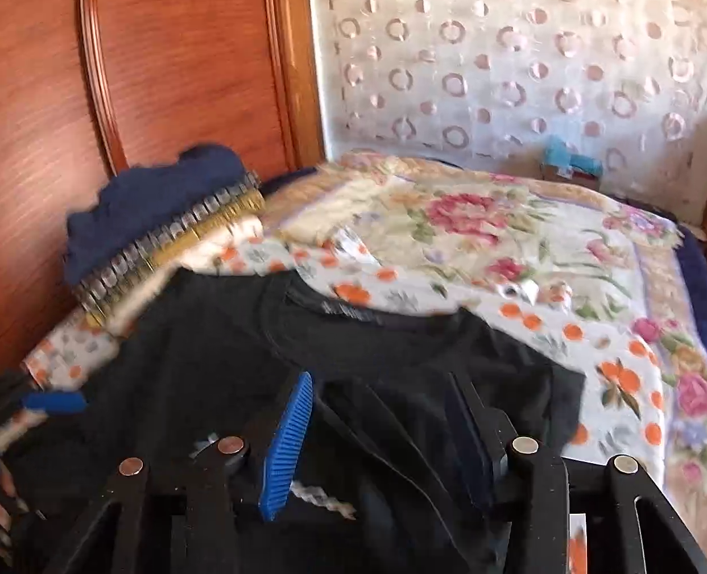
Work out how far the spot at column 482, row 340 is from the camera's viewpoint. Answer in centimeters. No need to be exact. ~27cm.
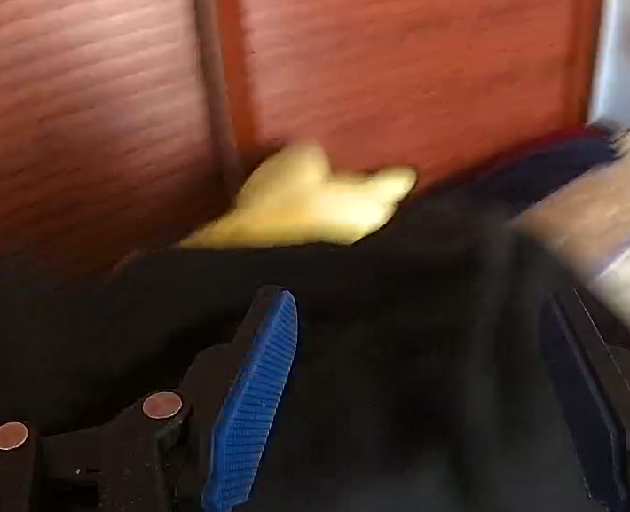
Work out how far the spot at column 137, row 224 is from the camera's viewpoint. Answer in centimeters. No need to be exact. ~68cm.
